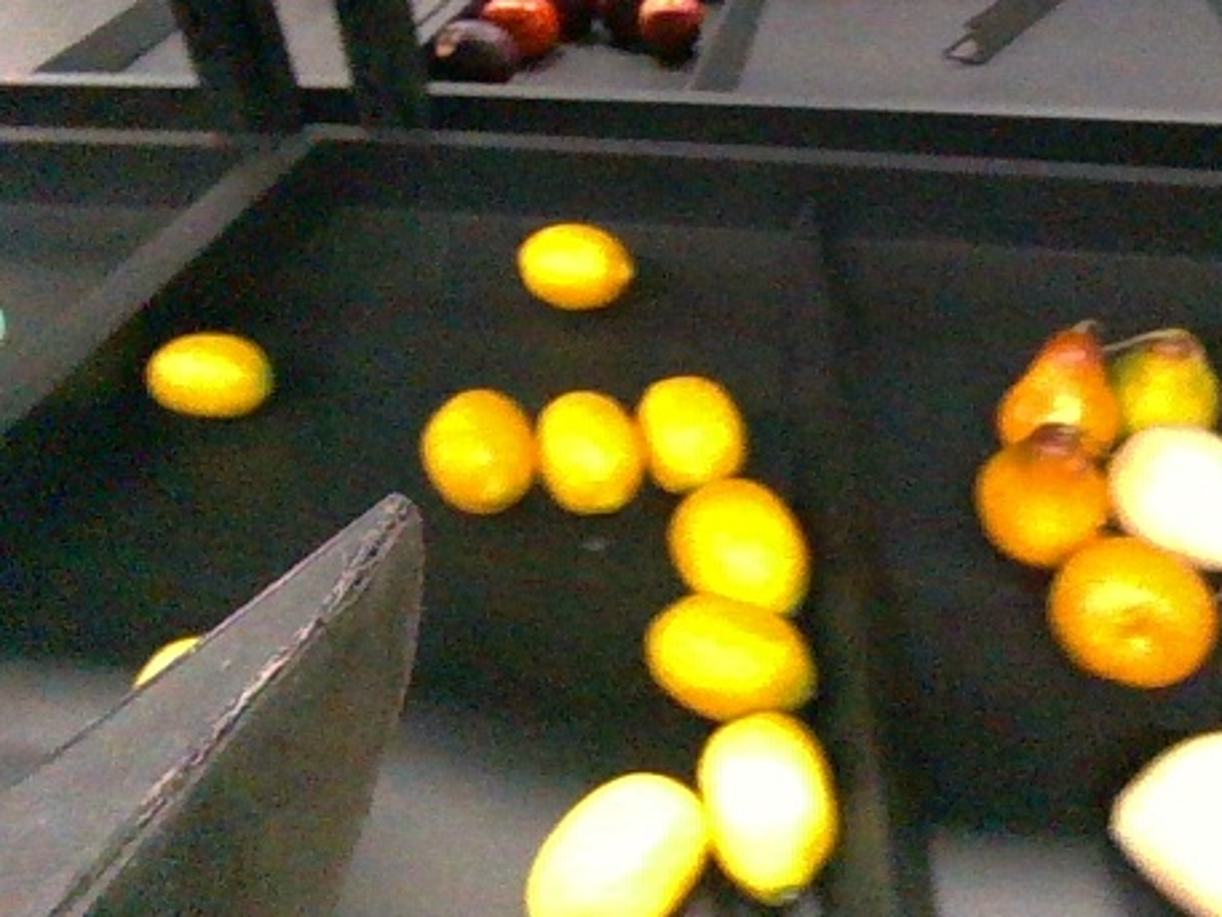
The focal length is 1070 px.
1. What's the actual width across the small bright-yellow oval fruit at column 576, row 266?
9.0 cm
